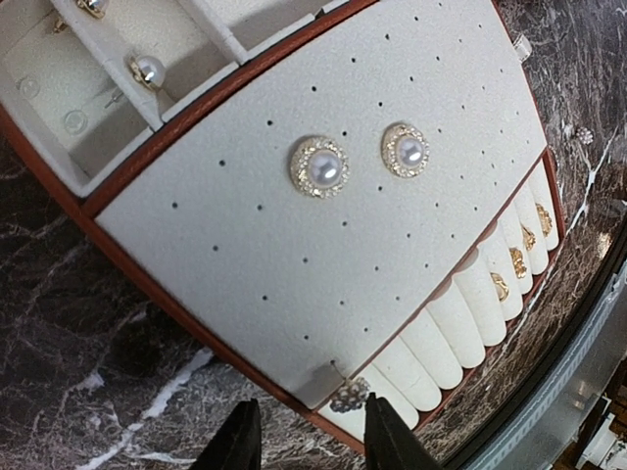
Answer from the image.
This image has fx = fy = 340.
Question: If the image were displayed upside down on a monitor, which of the small silvery beaded stud at (x=351, y=396) or the pearl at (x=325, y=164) would a viewer see further up the screen?
Answer: the small silvery beaded stud

Question: In a NumPy image array indexed as img[row, col] with row 0 at the top, is the row index of the pearl smaller than that of the small silvery beaded stud at (x=351, y=396)?
Answer: yes

